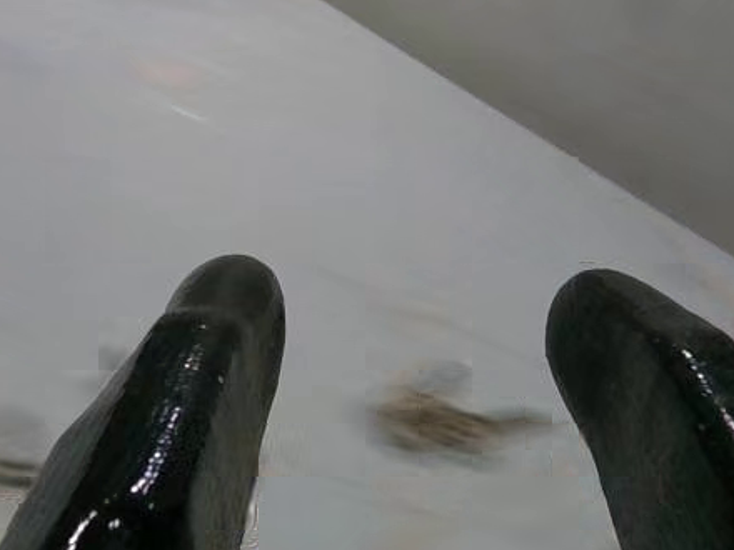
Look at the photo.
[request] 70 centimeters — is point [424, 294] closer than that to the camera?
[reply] Yes
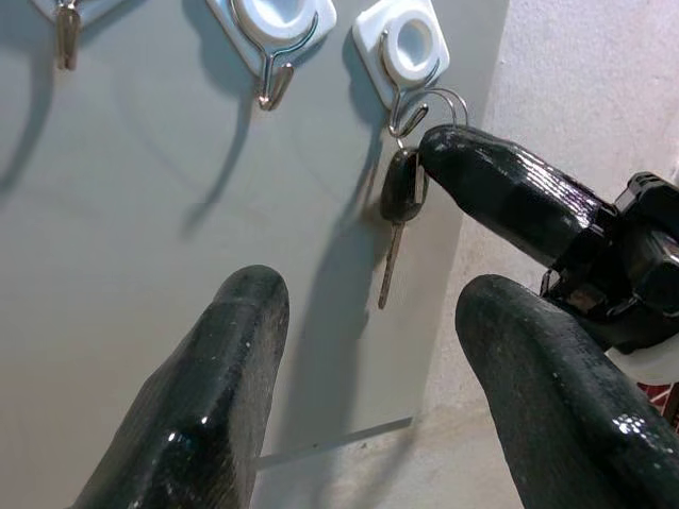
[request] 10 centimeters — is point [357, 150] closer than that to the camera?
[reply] No
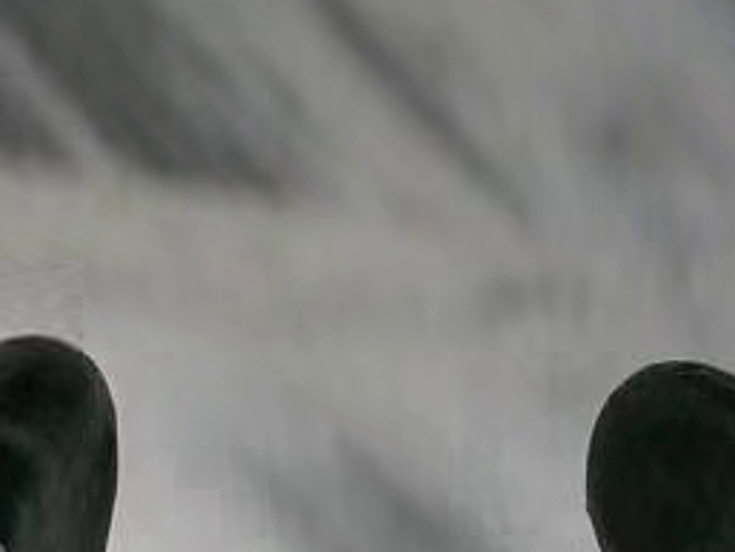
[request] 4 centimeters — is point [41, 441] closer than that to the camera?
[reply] No
